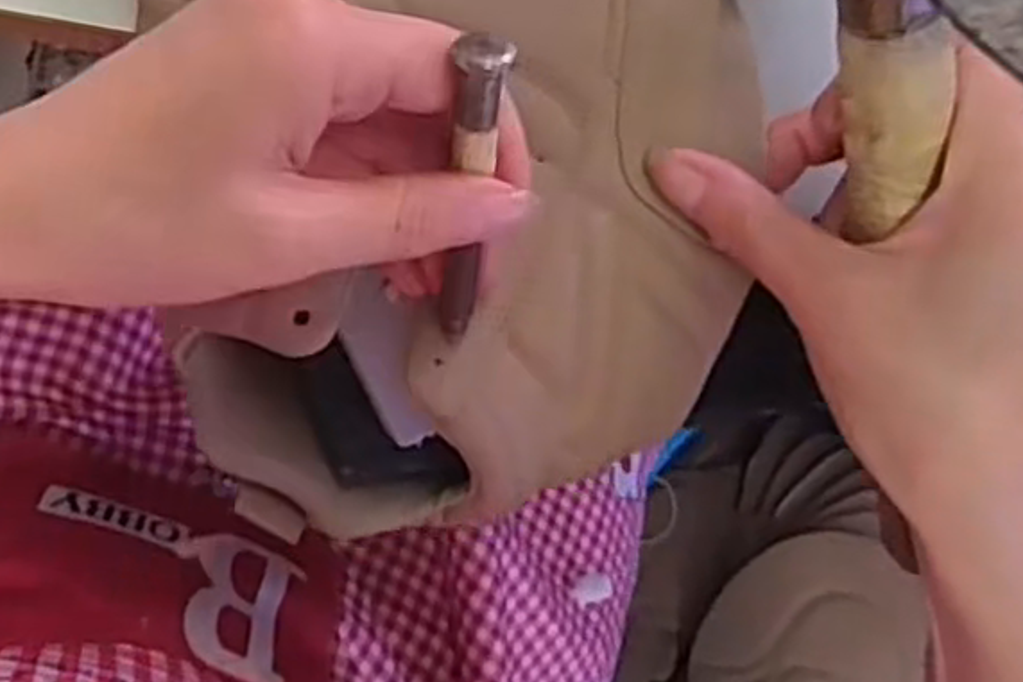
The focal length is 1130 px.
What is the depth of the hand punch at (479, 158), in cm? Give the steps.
Endpoints: (481, 34), (462, 338)
True size ≈ 6.9 cm
Size in pixels = √((481 − 462)² + (338 − 34)²) = 305 px
Depth = focal length × true size ÷ size in pixels = 1130 × 6.9 ÷ 305 = 25.6 cm
